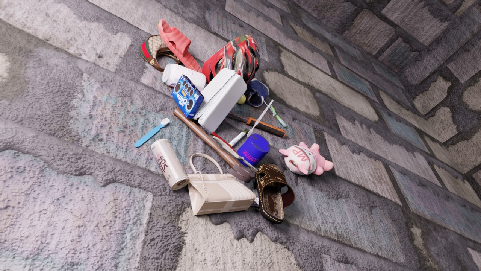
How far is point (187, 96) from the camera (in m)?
1.09
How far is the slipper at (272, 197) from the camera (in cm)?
106.2
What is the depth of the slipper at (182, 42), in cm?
127.7
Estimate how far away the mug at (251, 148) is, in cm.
114.6
